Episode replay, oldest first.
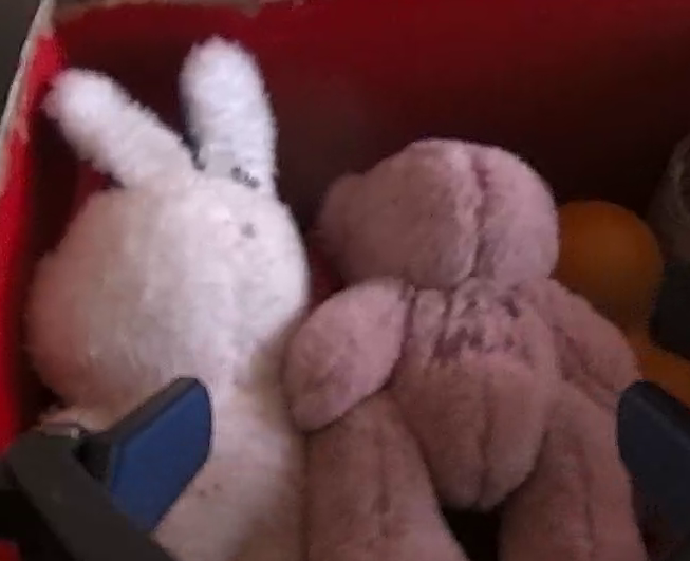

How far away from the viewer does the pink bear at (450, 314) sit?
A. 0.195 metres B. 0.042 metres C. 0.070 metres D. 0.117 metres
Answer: A
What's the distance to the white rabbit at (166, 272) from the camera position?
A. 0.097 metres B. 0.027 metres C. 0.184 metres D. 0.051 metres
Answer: C
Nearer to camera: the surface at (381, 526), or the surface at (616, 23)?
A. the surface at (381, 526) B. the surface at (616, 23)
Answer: A
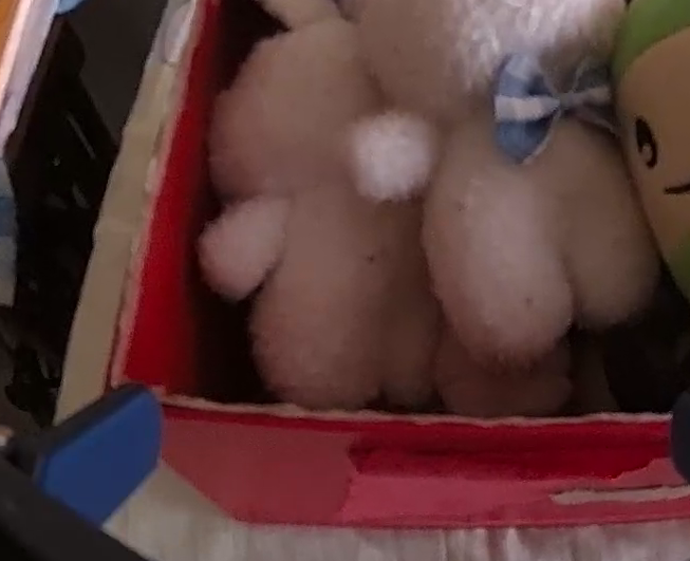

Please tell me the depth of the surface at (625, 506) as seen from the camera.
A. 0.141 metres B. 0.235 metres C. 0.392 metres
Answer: B
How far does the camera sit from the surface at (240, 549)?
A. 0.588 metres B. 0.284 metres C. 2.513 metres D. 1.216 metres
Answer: B
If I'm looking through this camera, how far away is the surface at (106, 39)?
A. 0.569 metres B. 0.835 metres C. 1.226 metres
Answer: B
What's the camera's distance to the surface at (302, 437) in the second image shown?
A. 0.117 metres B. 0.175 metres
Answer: B
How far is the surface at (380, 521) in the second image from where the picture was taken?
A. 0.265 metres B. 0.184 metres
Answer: A
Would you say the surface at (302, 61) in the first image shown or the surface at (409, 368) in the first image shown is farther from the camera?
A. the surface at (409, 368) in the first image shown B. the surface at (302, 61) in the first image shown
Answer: B
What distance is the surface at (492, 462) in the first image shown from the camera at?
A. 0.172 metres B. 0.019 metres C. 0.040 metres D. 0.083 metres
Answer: A
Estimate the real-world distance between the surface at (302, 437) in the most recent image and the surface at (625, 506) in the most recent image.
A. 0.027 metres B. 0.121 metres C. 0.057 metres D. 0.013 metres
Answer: B
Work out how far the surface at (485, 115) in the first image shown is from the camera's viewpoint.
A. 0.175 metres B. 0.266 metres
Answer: B
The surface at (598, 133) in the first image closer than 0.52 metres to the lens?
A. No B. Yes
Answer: B
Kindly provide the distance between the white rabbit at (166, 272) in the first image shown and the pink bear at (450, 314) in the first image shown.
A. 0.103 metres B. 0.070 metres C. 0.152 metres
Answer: B
